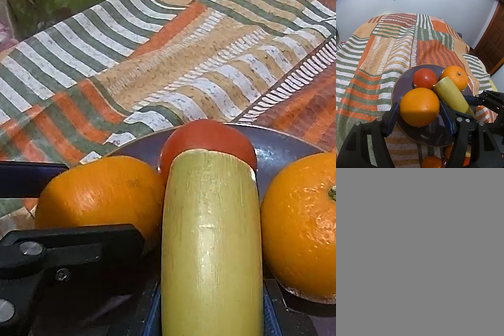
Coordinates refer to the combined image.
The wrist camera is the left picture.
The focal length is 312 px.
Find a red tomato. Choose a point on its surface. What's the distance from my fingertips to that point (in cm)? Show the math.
Where the fingertips would meet: at (211, 299), depth: about 12.9 cm
Red tomato: at (208, 137), depth: about 14.3 cm
Forward = object depth - fingertip depth = 14.3 - 12.9 = 1.4 cm
Right of the fingertips: about -0.1 cm
Down from the fingertips: about -7.2 cm
Total distance = sqrt(forward^2 + right^2 + down^2) = sqrt(1.4^2 + (-0.1)^2 + (-7.2)^2) = 7.3 cm
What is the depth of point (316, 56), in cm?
24.7
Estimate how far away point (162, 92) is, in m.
0.253
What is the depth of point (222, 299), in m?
0.092
